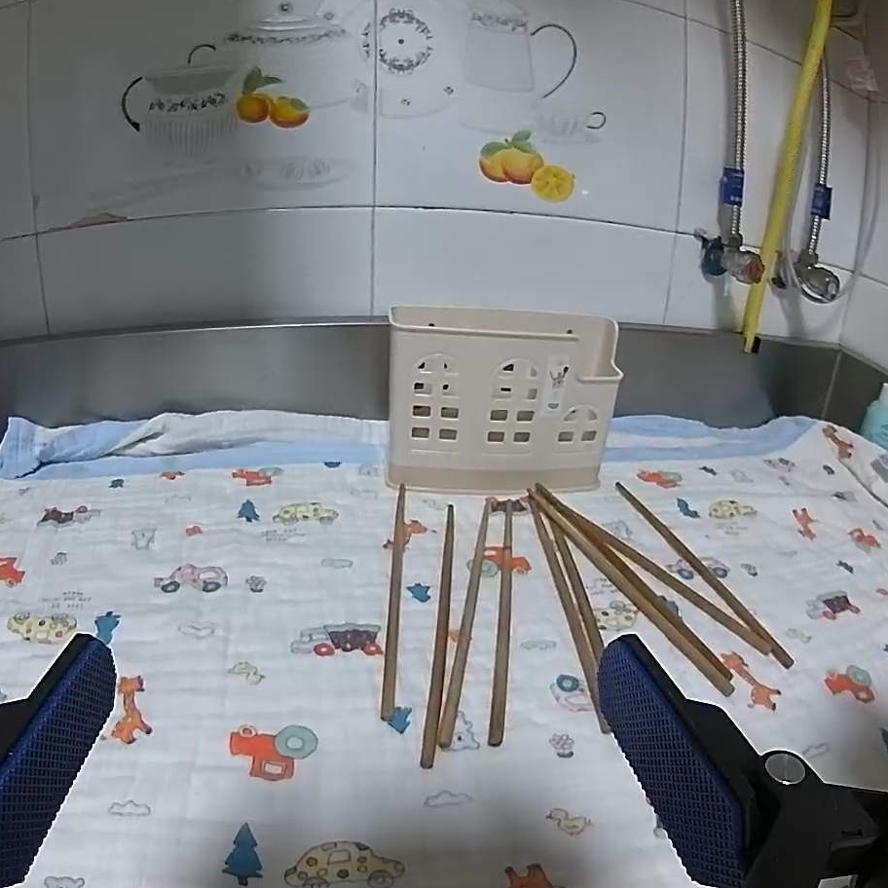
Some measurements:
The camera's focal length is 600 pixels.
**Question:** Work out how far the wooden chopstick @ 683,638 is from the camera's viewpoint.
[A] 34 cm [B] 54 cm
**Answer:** [A] 34 cm

